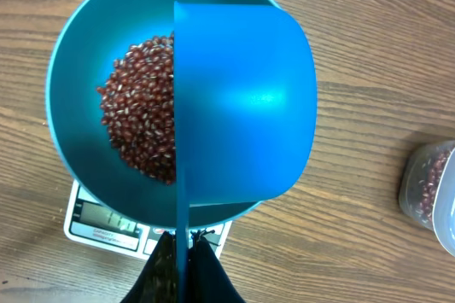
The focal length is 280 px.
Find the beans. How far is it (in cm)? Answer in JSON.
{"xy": [137, 107], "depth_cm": 21.7}
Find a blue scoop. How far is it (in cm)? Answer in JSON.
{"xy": [244, 107], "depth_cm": 8.7}
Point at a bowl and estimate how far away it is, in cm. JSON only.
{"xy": [69, 116], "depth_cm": 18.4}
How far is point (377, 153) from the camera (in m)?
0.29
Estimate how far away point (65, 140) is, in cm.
17.5
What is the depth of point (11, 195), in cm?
27.0
